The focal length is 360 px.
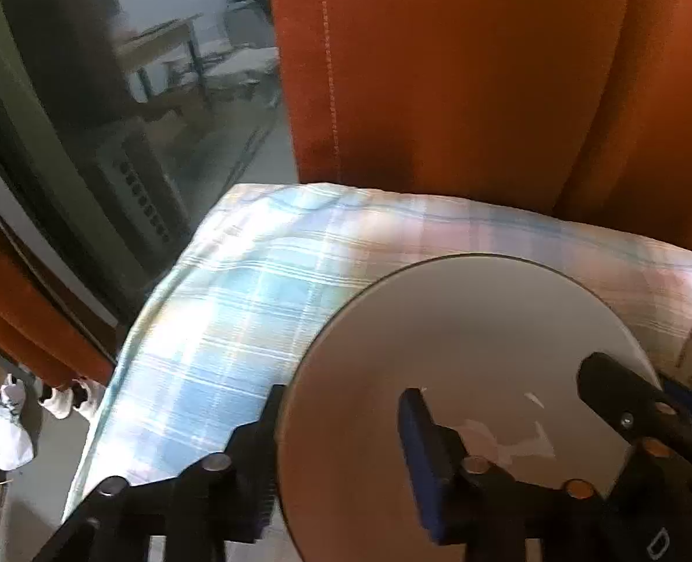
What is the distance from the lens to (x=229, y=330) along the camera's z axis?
0.186m

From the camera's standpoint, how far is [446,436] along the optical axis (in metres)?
0.086

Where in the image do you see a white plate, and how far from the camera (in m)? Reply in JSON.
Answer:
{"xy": [456, 339], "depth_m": 0.129}

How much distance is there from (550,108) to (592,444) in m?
0.171

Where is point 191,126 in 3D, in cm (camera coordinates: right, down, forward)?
(-76.7, -78.3, 156.0)

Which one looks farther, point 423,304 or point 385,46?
point 385,46

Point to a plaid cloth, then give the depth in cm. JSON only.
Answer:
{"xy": [235, 304], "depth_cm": 19.6}

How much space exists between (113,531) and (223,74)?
1.811 m

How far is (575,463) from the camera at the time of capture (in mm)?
104

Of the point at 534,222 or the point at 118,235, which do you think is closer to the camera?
the point at 534,222

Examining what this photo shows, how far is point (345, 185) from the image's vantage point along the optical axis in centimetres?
27.5

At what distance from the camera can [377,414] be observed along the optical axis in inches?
4.73

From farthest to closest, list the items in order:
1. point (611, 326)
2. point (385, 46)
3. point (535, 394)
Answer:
point (385, 46) > point (535, 394) > point (611, 326)

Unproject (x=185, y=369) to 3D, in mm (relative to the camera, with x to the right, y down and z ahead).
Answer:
(-86, 46, 173)

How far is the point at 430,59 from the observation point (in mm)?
171

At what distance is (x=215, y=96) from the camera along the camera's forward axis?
1524 millimetres

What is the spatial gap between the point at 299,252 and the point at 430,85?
12.9cm

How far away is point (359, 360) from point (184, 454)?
0.343 feet

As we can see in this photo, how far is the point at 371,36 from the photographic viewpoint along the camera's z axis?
176 mm
